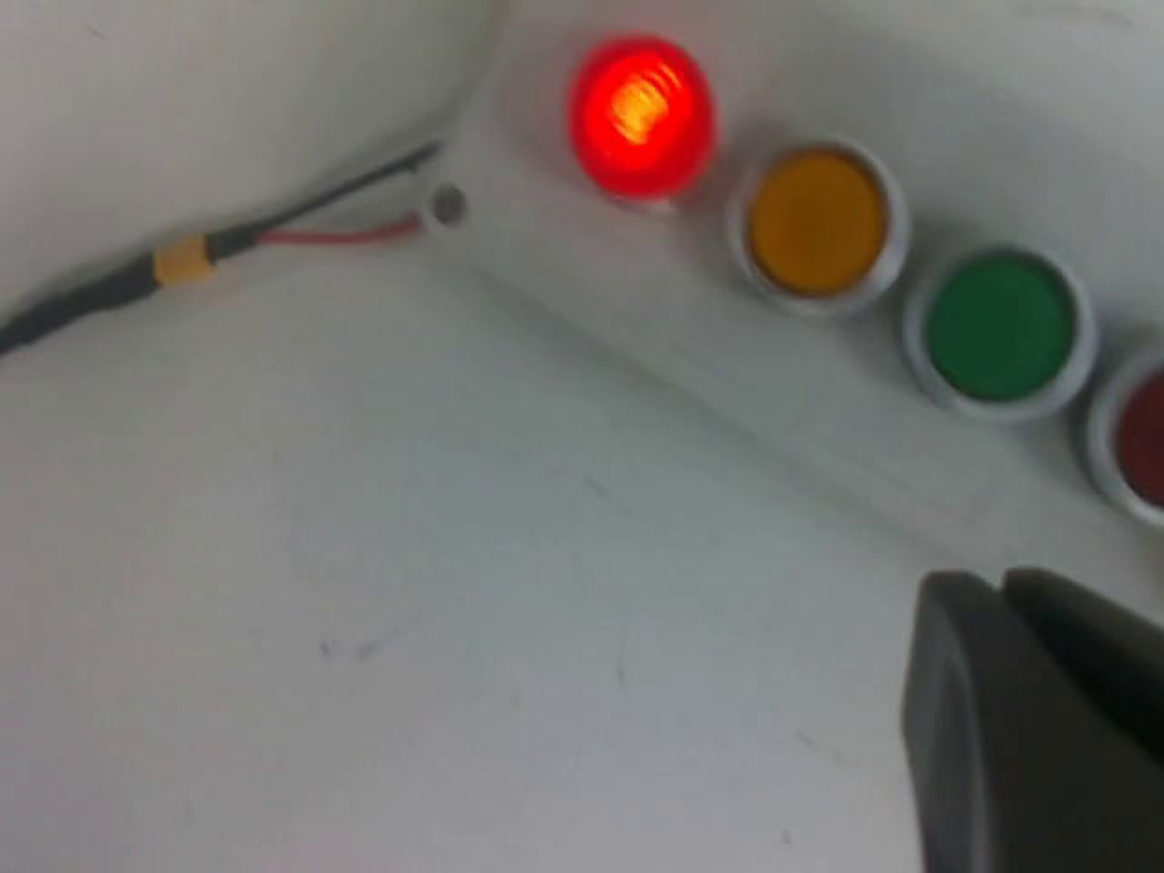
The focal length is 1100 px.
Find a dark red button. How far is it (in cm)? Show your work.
Position in the image: (1139, 437)
Edges: (1139, 388), (1139, 495)
Size in the image = 495 - 388 = 107 px
Physical size ~ 1.8 cm
Depth = focal length * physical size / size in the image = 1100 * 1.8 / 107 = 18.5 cm
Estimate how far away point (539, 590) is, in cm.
28.7
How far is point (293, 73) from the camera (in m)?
0.292
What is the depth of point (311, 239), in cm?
29.3
